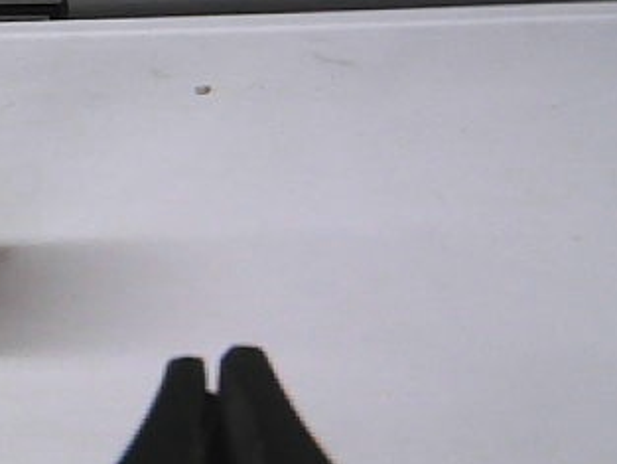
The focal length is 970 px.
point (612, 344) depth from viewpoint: 35 cm
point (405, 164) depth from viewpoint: 44 cm
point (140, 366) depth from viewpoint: 34 cm
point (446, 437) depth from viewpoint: 32 cm
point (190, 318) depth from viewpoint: 36 cm
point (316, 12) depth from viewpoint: 57 cm
